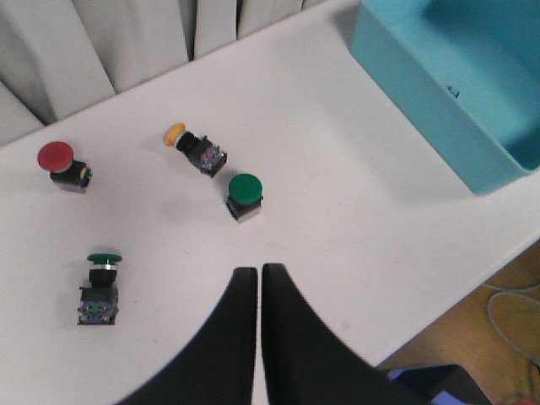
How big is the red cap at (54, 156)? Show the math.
Real size: about 3.6 cm
Edges: (52, 142), (58, 171)
Size in pixels = sqrt((58 - 52)^2 + (171 - 142)^2) = 30 px
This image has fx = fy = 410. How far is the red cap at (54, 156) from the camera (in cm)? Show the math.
Distance = focal length * real size / size in pixels = 410 * 3.6 / 30 = 49.2 cm
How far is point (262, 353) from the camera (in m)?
0.104
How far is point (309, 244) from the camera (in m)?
0.527
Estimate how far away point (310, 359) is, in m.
0.070
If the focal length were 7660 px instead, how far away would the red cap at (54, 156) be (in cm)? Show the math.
Distance = focal length * real size / size in pixels = 7660 * 3.6 / 30 = 919.2 cm
